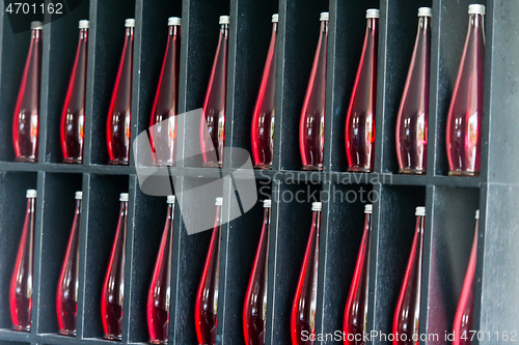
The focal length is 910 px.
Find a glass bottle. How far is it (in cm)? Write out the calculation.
Location: (468, 103)
Endpoints: (458, 175), (476, 5)
Apparent span = sqrt((476 - 458)^2 + (175 - 5)^2) = 171 px
Real span ≈ 31.0 cm
Distance = focal length * real span / apparent span = 910 * 31.0 / 171 = 165.0 cm
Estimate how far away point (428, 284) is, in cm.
164.5
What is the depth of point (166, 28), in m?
1.955
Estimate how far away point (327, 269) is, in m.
1.734
